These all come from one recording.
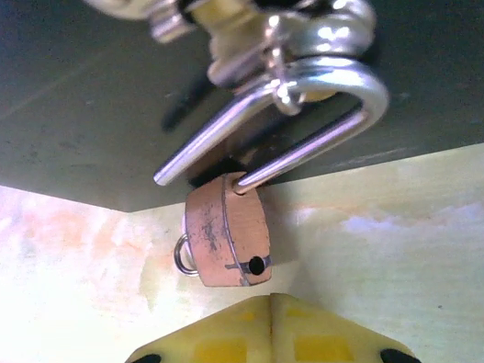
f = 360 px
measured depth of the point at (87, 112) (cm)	7
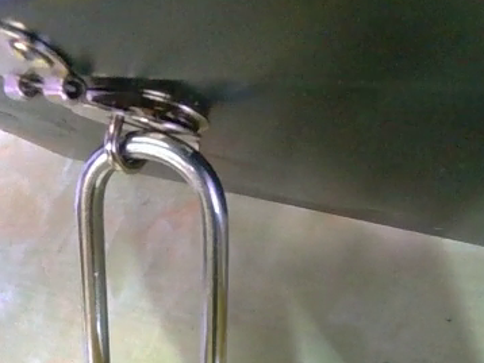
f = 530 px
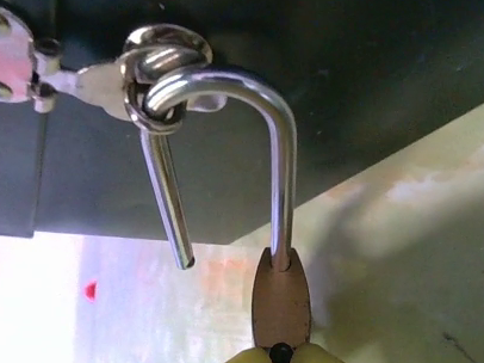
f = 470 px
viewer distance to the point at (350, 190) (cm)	12
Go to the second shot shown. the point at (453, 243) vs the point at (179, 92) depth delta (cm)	3
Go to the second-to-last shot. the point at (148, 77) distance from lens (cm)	6
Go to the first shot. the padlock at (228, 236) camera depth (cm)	9
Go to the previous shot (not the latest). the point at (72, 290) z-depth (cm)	17
